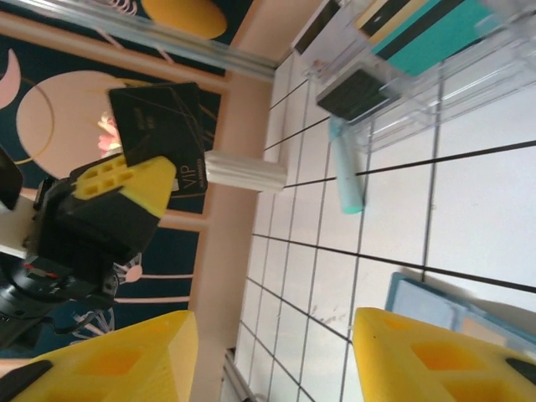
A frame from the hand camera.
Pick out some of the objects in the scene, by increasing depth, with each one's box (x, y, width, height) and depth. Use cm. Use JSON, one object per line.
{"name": "black card", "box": [109, 83, 99, 114], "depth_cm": 21.4}
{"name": "clear acrylic organizer", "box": [307, 0, 229, 152], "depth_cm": 25.8}
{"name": "turquoise marker", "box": [328, 116, 35, 98], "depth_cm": 39.0}

